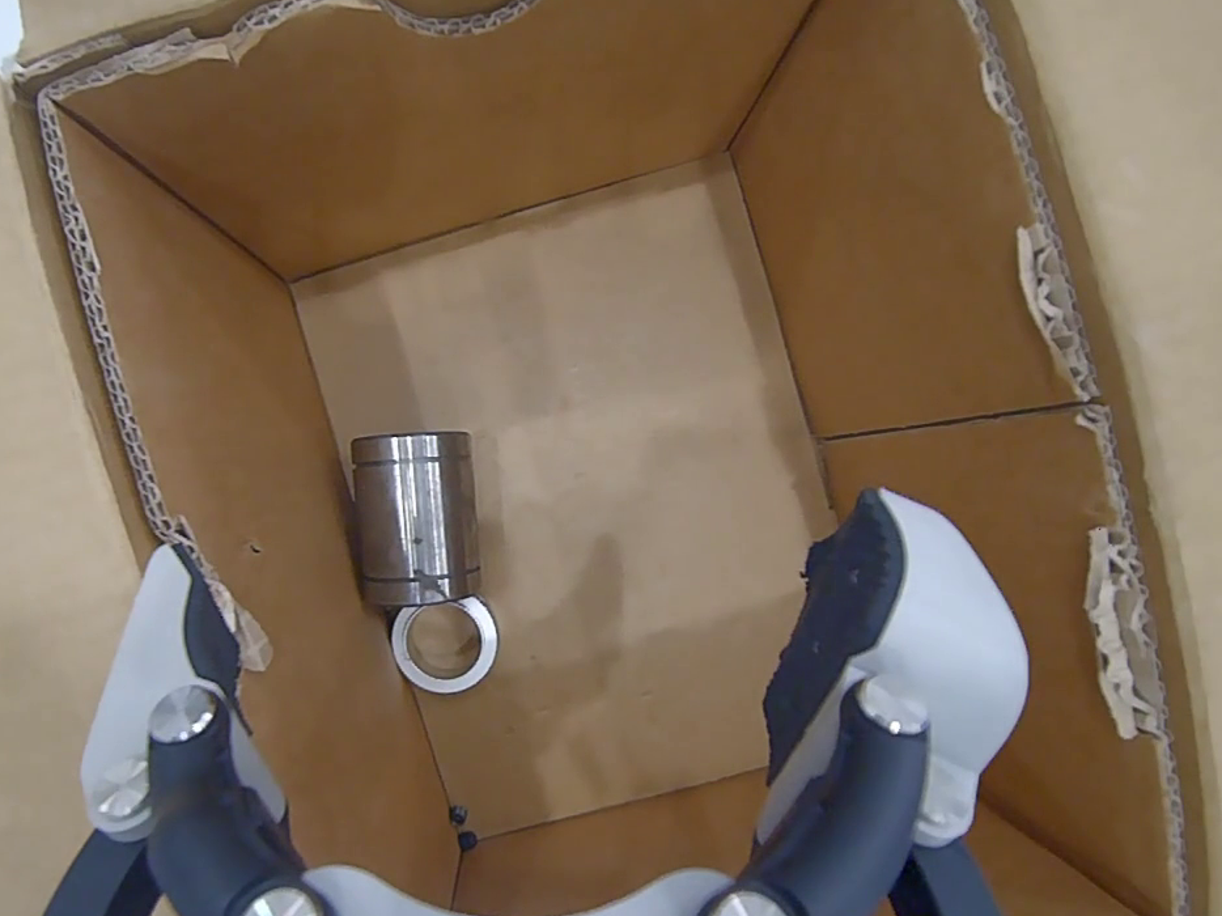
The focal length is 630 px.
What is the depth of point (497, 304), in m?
0.293
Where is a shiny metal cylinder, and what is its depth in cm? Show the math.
Location: (415, 491)
Edges: (409, 434), (422, 604)
Span in pixels = √((422 - 409)² + (604 - 434)²) = 170 px
Real span ≈ 6.8 cm
Distance = focal length × real span / span in pixels = 630 × 6.8 / 170 = 25.2 cm
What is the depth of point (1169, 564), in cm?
14.1
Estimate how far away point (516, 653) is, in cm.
30.1
